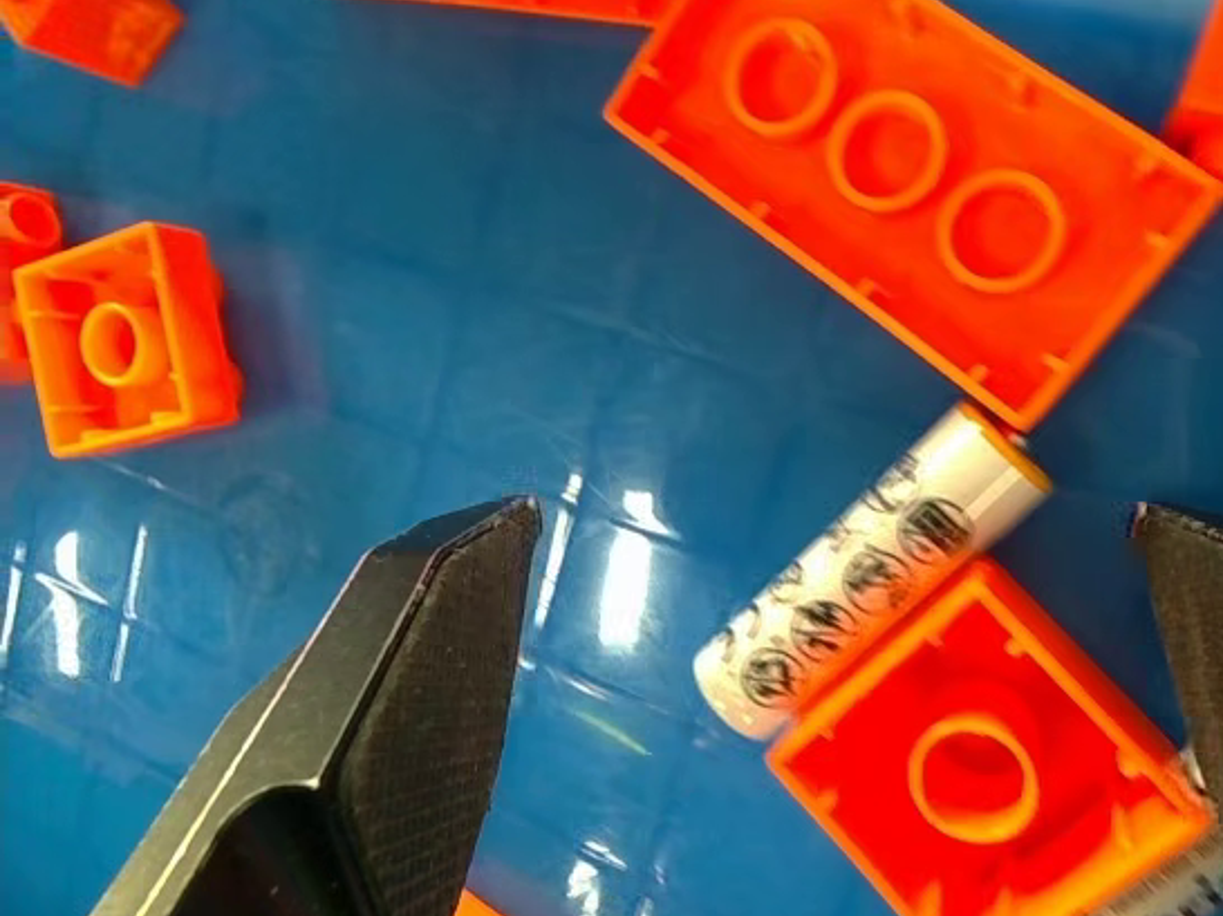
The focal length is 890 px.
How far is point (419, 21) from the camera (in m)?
0.131
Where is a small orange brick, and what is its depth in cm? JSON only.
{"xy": [982, 771], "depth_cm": 10.2}
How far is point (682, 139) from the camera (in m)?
0.107
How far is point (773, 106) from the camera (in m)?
0.104
